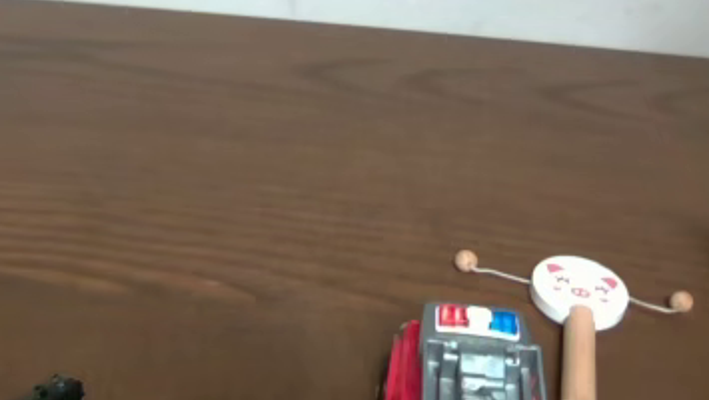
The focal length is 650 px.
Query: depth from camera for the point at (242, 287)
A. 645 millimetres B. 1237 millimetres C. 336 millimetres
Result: C. 336 millimetres
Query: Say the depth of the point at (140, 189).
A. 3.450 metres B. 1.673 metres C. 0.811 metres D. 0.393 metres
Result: D. 0.393 metres
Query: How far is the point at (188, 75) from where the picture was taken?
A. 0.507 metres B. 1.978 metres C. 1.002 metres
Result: A. 0.507 metres
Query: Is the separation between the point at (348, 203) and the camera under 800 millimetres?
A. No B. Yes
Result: B. Yes
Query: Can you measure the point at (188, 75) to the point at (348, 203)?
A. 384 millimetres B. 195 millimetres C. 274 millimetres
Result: B. 195 millimetres
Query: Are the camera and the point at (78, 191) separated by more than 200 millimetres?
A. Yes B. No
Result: A. Yes
